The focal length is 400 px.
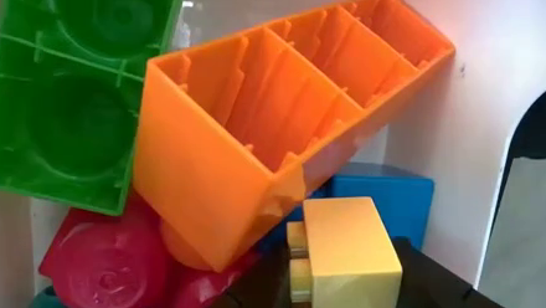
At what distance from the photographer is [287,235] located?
100mm

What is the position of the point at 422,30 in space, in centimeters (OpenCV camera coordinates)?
(4.3, -3.5, 11.6)

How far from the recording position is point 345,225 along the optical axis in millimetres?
94

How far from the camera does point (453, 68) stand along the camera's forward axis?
0.118m

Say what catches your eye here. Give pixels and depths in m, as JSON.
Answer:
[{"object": "yellow block", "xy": [348, 283], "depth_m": 0.079}]

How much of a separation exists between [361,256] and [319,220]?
1.6 centimetres

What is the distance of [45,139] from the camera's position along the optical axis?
0.094 metres

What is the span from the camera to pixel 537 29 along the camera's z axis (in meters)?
0.095

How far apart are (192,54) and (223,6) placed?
64mm

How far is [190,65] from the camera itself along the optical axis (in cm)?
7.3

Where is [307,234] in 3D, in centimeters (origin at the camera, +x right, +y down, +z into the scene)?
(0.8, 1.9, 9.2)

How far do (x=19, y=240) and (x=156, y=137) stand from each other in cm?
8.4

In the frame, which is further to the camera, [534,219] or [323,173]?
[534,219]

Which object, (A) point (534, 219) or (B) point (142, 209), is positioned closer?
(B) point (142, 209)

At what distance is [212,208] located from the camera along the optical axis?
0.076m

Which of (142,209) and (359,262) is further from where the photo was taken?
(142,209)

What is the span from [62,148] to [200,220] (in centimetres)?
4.0

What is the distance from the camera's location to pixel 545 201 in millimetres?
1367
